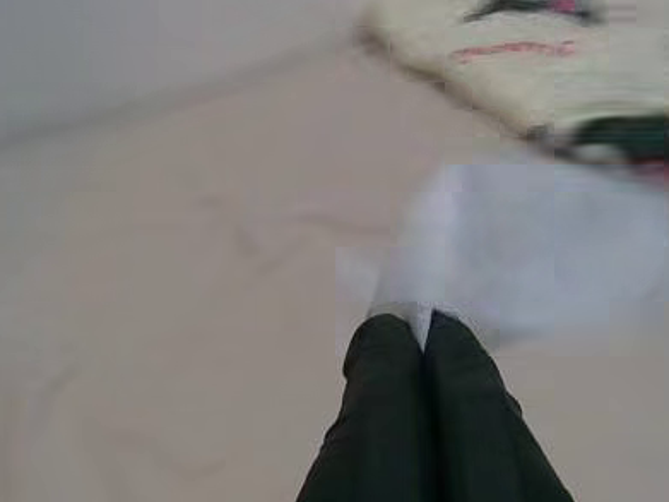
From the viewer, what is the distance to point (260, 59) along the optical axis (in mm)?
953

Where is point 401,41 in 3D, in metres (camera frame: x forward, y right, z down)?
(0.929, 0.087, -0.275)

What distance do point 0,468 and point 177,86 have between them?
0.570 meters

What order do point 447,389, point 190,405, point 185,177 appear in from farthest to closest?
1. point 185,177
2. point 190,405
3. point 447,389

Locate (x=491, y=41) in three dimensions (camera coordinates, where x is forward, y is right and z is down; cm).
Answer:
(86.8, 19.3, -25.7)

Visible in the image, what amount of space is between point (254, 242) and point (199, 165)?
16.9 cm

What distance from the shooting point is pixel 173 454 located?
49.0 centimetres

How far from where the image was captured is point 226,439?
496 millimetres

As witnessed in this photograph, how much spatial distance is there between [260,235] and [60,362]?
0.222m

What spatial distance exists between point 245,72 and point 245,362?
0.516 metres

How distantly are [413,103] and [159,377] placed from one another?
1.572 feet

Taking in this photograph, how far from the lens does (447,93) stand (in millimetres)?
870

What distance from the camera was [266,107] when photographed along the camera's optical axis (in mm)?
887

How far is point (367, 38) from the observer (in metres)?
1.000

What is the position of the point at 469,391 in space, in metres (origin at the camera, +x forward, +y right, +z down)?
(0.078, 0.015, 0.016)

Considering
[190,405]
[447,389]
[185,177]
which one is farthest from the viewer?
[185,177]

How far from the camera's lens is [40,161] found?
84.9 centimetres

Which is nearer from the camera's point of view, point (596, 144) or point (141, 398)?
point (141, 398)

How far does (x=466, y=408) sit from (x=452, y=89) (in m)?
0.823

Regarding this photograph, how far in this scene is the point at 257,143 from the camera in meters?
0.829

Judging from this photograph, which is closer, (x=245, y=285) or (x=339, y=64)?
(x=245, y=285)

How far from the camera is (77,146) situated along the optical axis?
0.864 meters
